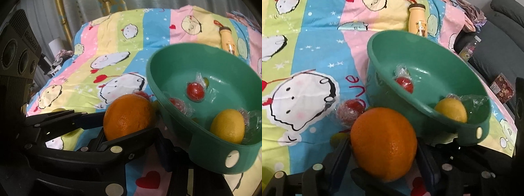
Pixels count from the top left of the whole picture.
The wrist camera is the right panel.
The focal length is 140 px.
Exceeds 3 centimetres in width: the orange at (384, 143)? Yes.
If I drew a straight line from the green basin at (429, 114) to the orange at (384, 143), how long would it be? A rough figure will do. Don't use digits. Five centimetres.
Say which is more distant from the camera: the green basin at (429, 114) or the striped cartoon bedsheet at (293, 48). The striped cartoon bedsheet.
